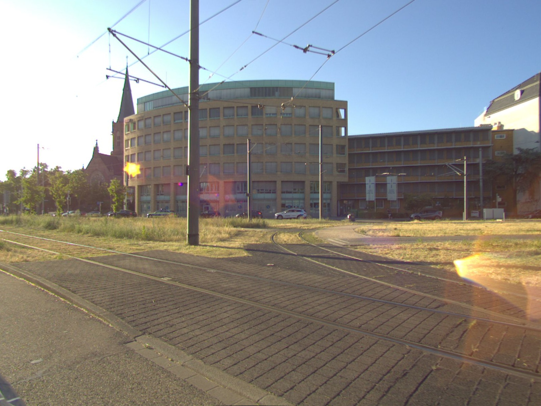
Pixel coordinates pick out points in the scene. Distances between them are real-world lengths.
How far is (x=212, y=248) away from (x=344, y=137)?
59.2 m

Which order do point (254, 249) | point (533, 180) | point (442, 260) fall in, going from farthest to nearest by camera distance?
point (533, 180) → point (254, 249) → point (442, 260)

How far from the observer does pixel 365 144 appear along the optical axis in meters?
70.8

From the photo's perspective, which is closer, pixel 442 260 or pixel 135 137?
pixel 442 260

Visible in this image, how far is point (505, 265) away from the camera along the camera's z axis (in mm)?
7841

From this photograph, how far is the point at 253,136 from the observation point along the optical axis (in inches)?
2535

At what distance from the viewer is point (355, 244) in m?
13.6

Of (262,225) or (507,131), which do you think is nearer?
(262,225)

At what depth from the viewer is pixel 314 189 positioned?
71130 millimetres

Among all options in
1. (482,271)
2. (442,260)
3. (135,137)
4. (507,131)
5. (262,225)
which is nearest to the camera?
(482,271)

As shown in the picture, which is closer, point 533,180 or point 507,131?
point 533,180

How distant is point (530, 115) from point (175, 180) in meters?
65.4

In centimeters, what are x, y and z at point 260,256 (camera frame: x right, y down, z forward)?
(-30, 158, 1019)

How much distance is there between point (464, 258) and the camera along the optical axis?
903cm

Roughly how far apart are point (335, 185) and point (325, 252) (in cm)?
5574

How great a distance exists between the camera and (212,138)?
65345 millimetres

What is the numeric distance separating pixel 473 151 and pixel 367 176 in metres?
19.4

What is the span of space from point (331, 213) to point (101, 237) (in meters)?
52.9

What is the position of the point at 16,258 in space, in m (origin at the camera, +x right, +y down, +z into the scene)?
(-7.49, 1.60, 9.59)

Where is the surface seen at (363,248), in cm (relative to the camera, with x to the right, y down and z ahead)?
(344, 163, 1267)

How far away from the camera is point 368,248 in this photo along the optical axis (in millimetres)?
12581

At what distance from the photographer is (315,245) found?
1385cm

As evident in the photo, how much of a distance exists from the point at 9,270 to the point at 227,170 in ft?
188
